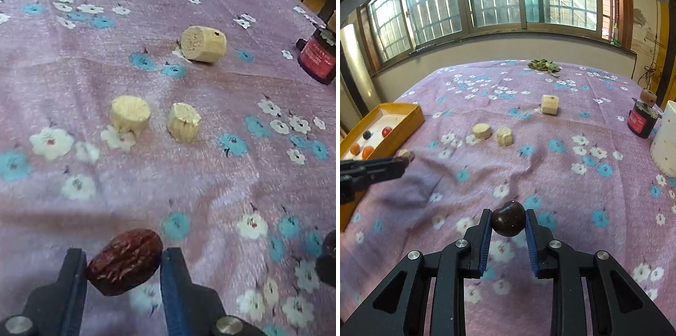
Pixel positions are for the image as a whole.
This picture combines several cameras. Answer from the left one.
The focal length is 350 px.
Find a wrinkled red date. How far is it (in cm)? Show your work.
Location: (126, 260)
Edge pixels: (97, 290), (158, 233)
Apparent size = √((158 − 97)² + (290 − 233)²) = 83 px
Actual size ≈ 3.0 cm
Distance = focal length × actual size ÷ apparent size = 350 × 3.0 ÷ 83 = 12.7 cm
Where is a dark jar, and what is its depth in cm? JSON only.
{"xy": [323, 55], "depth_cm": 36.0}
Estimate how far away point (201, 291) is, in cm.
9.5
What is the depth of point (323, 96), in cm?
36.0
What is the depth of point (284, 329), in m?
0.180
